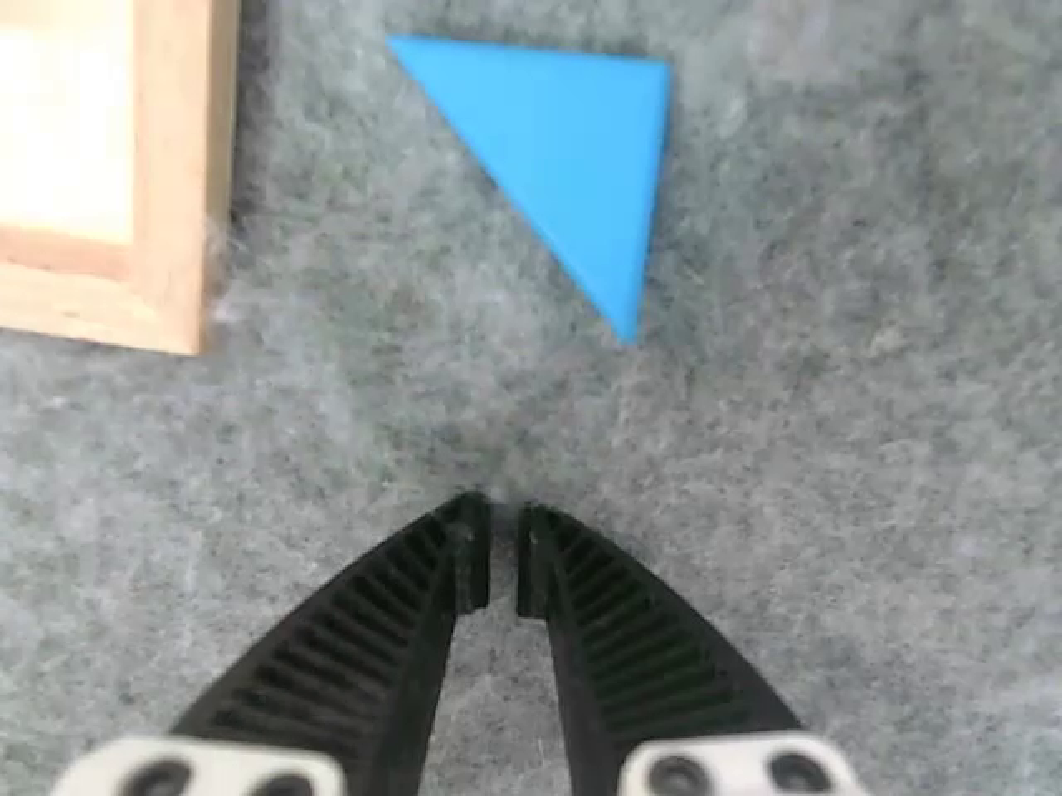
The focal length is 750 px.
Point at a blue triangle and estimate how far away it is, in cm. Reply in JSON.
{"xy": [566, 128], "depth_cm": 9.0}
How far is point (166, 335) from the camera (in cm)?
9.9
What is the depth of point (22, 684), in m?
0.126
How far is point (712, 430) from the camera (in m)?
0.113
